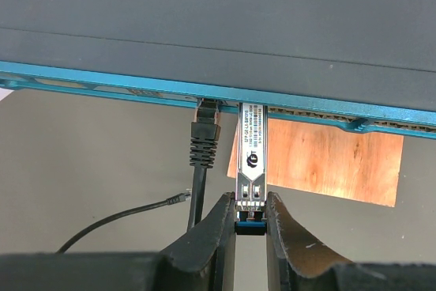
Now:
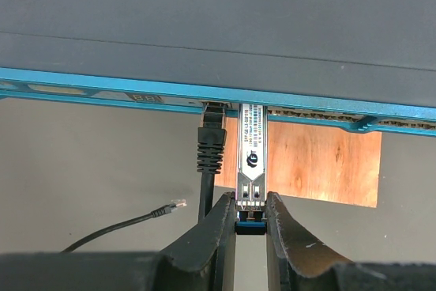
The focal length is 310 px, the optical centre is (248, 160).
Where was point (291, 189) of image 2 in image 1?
[306, 184]
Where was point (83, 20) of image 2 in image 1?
[83, 18]
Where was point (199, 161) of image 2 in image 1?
[192, 155]
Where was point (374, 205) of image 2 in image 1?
[392, 205]
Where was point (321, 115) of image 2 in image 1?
[315, 114]
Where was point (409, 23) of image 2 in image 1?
[406, 20]
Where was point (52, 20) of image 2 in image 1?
[55, 17]
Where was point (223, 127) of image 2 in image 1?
[215, 123]
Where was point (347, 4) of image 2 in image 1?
[340, 0]
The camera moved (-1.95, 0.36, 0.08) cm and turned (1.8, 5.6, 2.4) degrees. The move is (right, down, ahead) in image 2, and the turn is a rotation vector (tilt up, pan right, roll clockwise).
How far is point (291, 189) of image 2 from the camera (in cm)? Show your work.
In image 1: (306, 184)
Lens distortion: small
With the camera's turn undone = (306, 184) rotated by (-1.8, -5.6, -2.4) degrees = (276, 192)
Disparity in x = 276 - 291 = -15 px
Pixels from centre = 276 - 248 = 28 px
Depth = (focal length × move right - pixels from centre × move ahead) / disparity = (310 × (-1.95) - 28 × 0.08) / (-15) = (-604.5 - 2.24) / (-15) = -606.74 / (-15) = 40.4 cm
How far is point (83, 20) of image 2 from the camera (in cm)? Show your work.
In image 1: (83, 18)
Lens distortion: small
With the camera's turn undone = (83, 18) rotated by (-1.8, -5.6, -2.4) degrees = (39, 29)
Disparity in x = 39 - 83 = -44 px
Pixels from centre = 39 - 248 = -209 px
Depth = (focal length × move right - pixels from centre × move ahead) / disparity = (310 × (-1.95) - (-209) × 0.08) / (-44) = (-604.5 - (-16.72)) / (-44) = -587.78 / (-44) = 13.4 cm
